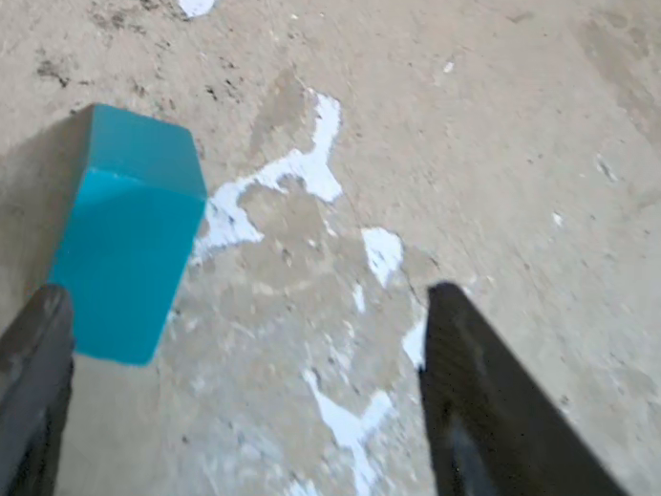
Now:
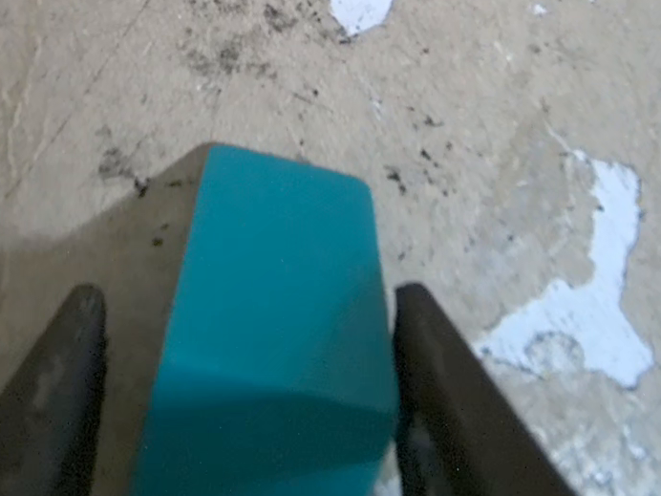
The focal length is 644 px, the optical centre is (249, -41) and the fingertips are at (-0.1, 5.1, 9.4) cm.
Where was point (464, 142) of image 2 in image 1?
[250, 78]
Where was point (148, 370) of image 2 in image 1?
[71, 176]
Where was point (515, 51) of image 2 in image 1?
[280, 36]
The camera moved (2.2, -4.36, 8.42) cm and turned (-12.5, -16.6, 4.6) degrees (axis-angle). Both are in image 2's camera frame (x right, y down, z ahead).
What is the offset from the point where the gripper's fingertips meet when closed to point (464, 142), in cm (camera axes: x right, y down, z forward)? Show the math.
Match in image 1: (250, 78)
Lens distortion: small
With the camera's turn undone = (250, 78) rotated by (12.5, 16.6, -4.6) degrees = (445, -71)
Parallax in y = -71 - 142 = -213 px
Pixels from centre = -71 - (-41) = -30 px
Depth = (focal length · move down - pixels from centre · move ahead) / parallax = (644 · (-4.36) - (-30) · 8.42) / (-213) = (-2807.84 - (-252.6)) / (-213) = -2555.24 / (-213) = 12.0 cm
Right of the camera ≈ 4.0 cm
Down from the camera ≈ 3.2 cm
From the fingertips = (right, down, depth) - fingertips = (4.0, 3.2, 12.0) - (-0.1, 5.1, 9.4) = (4.1, -1.9, 2.6) cm
Between the fingers? no
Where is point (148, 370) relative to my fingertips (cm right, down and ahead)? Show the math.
Match in image 1: (71, 176)
Lens distortion: small
With the camera's turn undone = (71, 176) rotated by (12.5, 16.6, -4.6) degrees = (277, 28)
Parallax in y = 28 - 370 = -342 px
Pixels from centre = 28 - (-41) = 69 px
Depth = (focal length · move down - pixels from centre · move ahead) / parallax = (644 · (-4.36) - 69 · 8.42) / (-342) = (-2807.84 - 580.98) / (-342) = -3388.82 / (-342) = 9.9 cm
Right of the camera ≈ -1.6 cm
Down from the camera ≈ 5.9 cm
From the fingertips = (right, down, depth) - fingertips = (-1.6, 5.9, 9.9) - (-0.1, 5.1, 9.4) = (-1.5, 0.8, 0.5) cm
Between the fingers? yes
